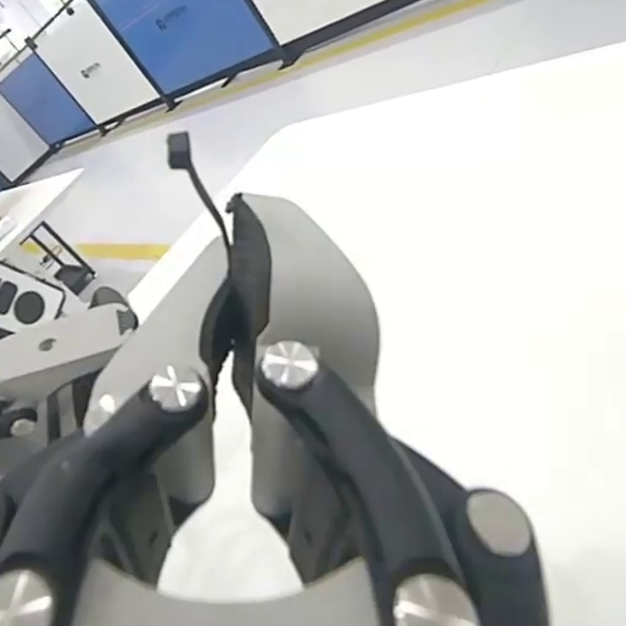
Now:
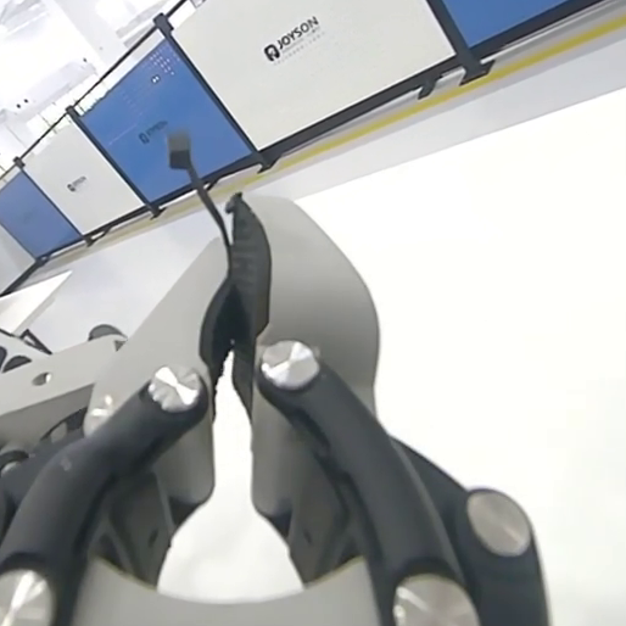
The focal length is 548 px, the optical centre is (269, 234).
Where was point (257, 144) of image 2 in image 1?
[280, 38]
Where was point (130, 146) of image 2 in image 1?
[147, 32]
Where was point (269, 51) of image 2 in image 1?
out of view
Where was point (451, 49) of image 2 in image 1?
out of view
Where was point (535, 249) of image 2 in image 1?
[547, 204]
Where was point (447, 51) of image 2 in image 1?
out of view
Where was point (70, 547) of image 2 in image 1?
on the gripper
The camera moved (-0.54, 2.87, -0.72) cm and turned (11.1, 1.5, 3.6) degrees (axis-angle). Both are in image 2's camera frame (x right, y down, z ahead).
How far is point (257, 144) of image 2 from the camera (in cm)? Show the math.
In image 1: (280, 38)
Lens distortion: small
Without the rotation = (280, 38) rotated by (-11.1, -1.5, -3.6) degrees = (257, 151)
Disparity in y = 151 - 144 = 7 px, too small to triangulate
Depth ≈ 321.9 cm
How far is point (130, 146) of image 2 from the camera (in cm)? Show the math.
In image 1: (147, 32)
Lens distortion: small
Without the rotation = (147, 32) rotated by (-11.1, -1.5, -3.6) degrees = (129, 153)
Disparity in y = 153 - 146 = 7 px, too small to triangulate
Depth ≈ 370.4 cm
